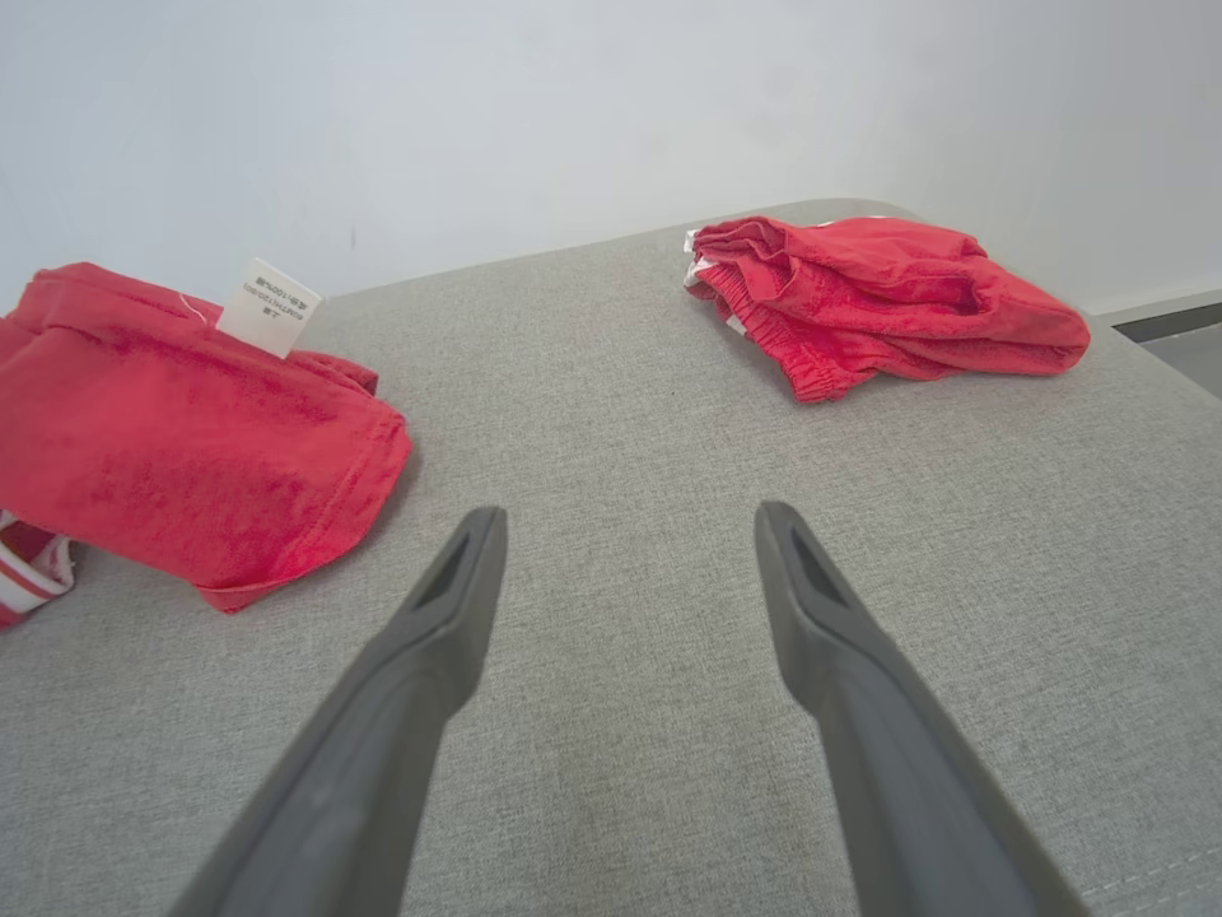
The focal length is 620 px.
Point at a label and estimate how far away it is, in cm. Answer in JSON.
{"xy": [271, 306], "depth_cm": 23.1}
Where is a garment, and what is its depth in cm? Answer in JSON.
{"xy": [129, 432], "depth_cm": 20.7}
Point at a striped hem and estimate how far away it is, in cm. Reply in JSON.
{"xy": [17, 572], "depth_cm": 23.0}
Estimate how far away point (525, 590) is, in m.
0.225
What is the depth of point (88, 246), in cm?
55.5
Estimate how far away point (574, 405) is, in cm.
29.3
